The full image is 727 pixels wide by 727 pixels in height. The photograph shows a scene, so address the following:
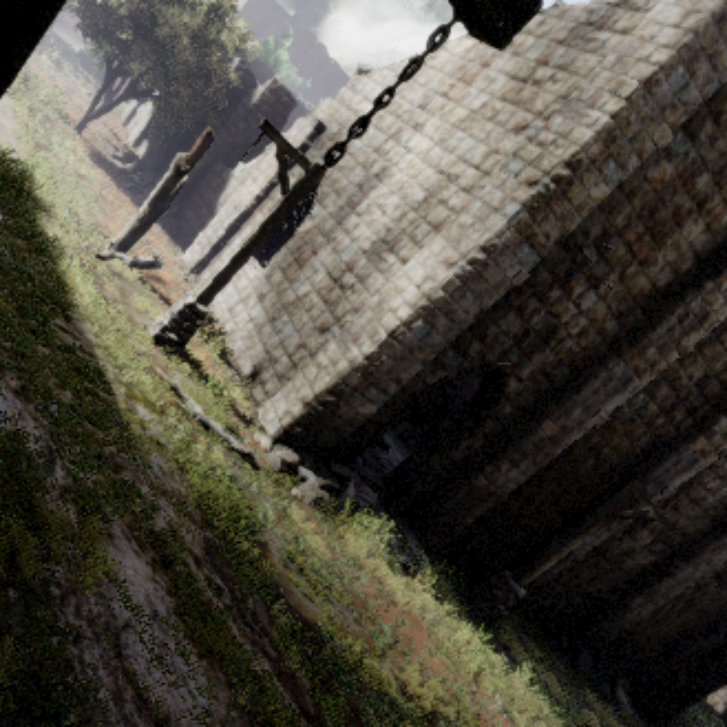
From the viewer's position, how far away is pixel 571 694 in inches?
747

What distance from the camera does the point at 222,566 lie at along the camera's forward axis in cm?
919

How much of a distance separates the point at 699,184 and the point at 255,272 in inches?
420

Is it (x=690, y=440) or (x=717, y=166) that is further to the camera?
(x=690, y=440)

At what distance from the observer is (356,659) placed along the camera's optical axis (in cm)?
991

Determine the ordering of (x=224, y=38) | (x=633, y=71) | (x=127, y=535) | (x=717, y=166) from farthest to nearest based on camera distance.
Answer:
(x=224, y=38) → (x=717, y=166) → (x=633, y=71) → (x=127, y=535)

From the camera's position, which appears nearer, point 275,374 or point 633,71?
point 633,71

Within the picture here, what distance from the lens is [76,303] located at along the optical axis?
12601 mm

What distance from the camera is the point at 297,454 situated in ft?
48.9

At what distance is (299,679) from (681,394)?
13981 millimetres

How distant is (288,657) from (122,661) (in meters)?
2.83

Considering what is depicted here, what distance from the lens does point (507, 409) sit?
17.5 metres

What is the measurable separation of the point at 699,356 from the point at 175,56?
63.7ft

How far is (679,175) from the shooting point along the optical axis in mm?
15567

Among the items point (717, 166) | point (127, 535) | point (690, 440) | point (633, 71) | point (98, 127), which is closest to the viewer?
point (127, 535)

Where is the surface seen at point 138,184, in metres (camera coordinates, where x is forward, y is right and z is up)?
(26.43, -8.70, 6.80)

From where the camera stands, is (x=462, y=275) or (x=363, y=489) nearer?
(x=462, y=275)

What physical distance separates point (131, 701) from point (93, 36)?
25.1 metres

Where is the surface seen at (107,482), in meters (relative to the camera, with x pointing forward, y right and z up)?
(8.63, -3.33, -1.55)

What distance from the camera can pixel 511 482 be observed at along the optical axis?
18.3m

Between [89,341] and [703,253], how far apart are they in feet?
42.5

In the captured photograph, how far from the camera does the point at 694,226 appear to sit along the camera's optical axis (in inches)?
646

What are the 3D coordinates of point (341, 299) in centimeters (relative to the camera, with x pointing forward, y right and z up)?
(1676, -64, 144)
